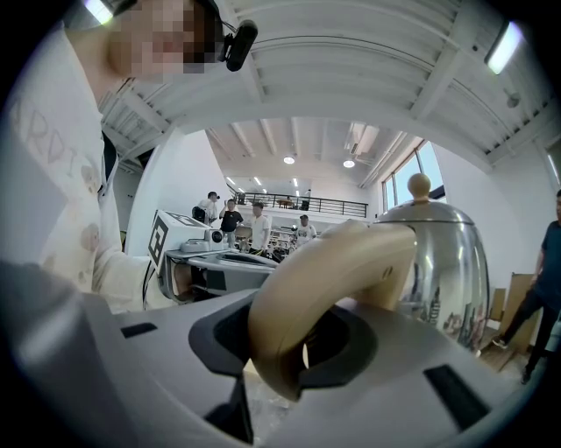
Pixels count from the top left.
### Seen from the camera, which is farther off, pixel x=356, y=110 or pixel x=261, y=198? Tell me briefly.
The farther one is pixel x=261, y=198.

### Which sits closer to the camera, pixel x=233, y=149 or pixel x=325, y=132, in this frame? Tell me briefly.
Pixel x=325, y=132, it seems.

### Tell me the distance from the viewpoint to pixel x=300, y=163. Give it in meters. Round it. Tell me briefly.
It's about 6.8 metres away.

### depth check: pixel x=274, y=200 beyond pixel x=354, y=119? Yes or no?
yes

